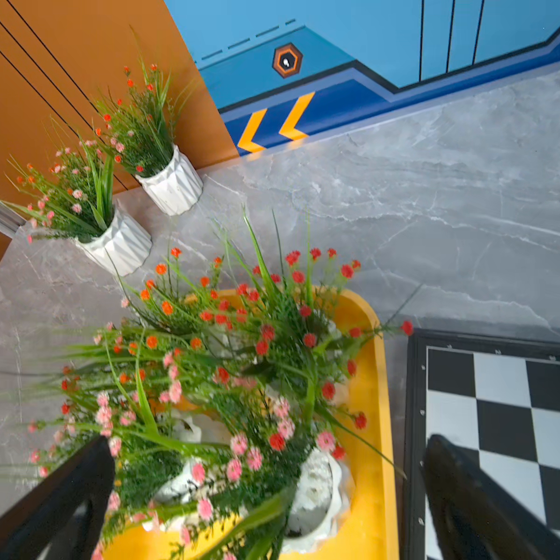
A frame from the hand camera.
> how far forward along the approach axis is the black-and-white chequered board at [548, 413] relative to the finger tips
106 millimetres.
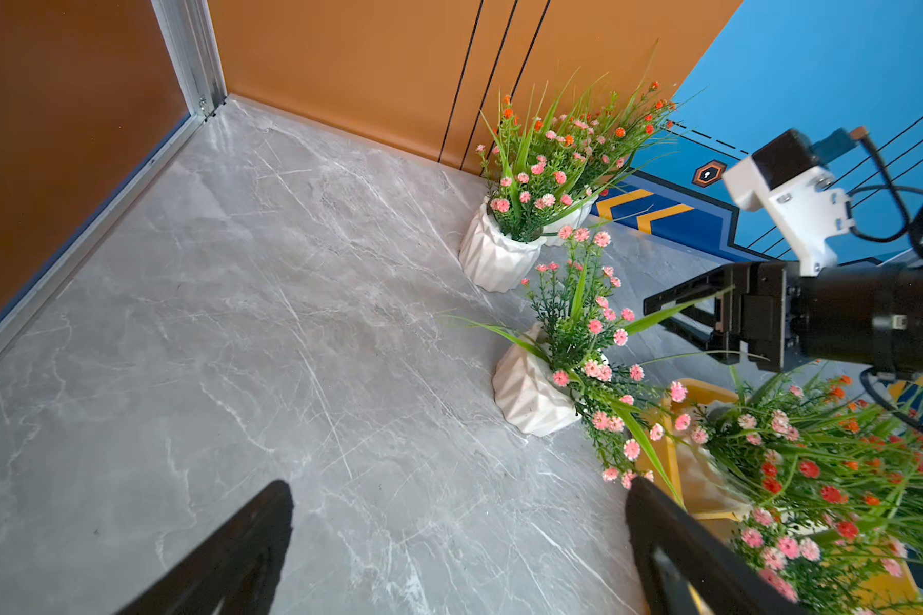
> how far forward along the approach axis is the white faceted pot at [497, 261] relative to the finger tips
305 millimetres.
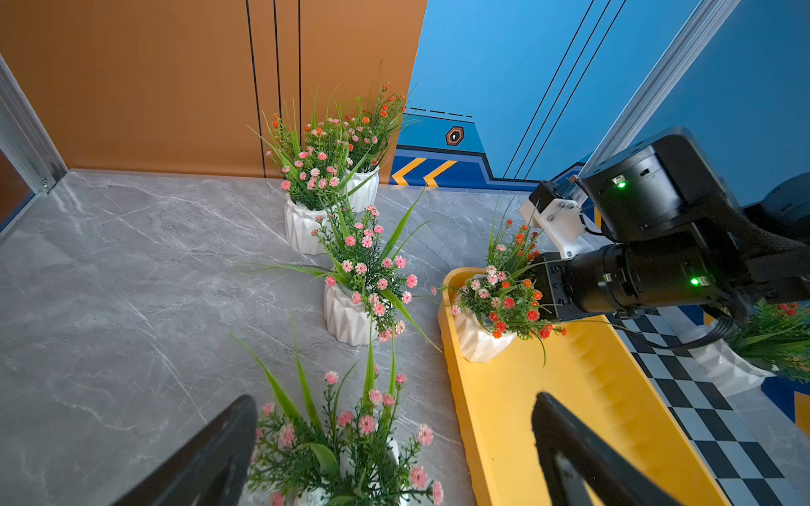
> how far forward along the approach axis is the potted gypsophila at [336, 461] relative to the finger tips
49 millimetres.
